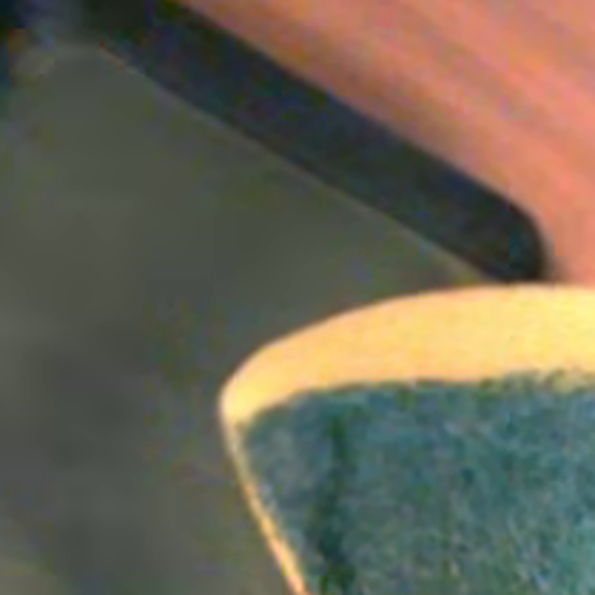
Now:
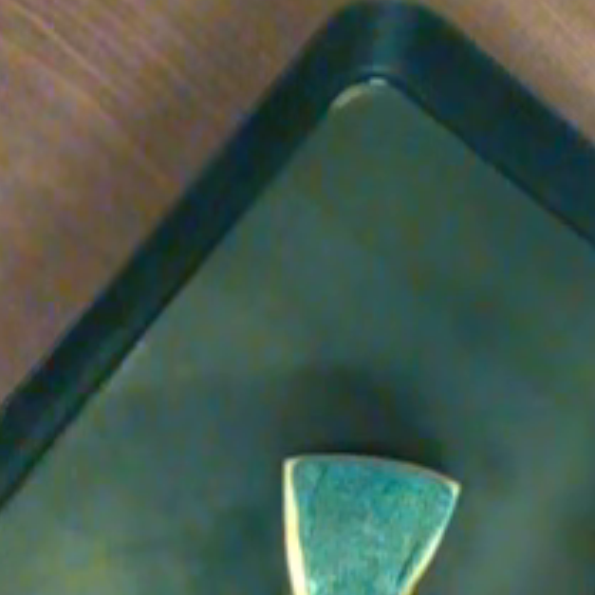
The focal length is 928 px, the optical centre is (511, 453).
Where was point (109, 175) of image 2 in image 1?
out of view
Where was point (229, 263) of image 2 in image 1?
out of view
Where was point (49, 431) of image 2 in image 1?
out of view
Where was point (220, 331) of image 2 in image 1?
out of view
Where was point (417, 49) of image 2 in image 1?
out of view
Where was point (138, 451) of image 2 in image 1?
out of view
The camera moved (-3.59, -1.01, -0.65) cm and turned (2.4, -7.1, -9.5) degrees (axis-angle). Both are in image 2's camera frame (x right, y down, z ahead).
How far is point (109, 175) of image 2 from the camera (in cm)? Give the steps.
Match in image 1: out of view, so can't triangulate
Depth by eye ≈ 29.5 cm
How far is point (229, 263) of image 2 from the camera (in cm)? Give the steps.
Match in image 1: out of view, so can't triangulate
Depth by eye ≈ 30.0 cm
